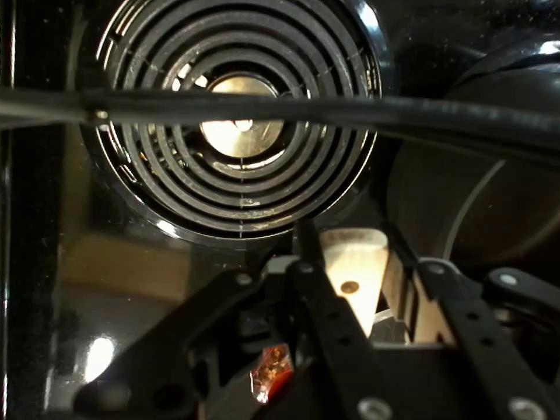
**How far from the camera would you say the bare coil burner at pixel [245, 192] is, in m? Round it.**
0.34 meters.

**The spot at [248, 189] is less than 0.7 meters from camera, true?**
Yes.

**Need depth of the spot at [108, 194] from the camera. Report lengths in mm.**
339 millimeters.

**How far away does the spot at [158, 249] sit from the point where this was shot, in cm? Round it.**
37 centimeters.

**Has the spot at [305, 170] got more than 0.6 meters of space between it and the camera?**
No.

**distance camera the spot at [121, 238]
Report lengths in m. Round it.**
0.36 meters.

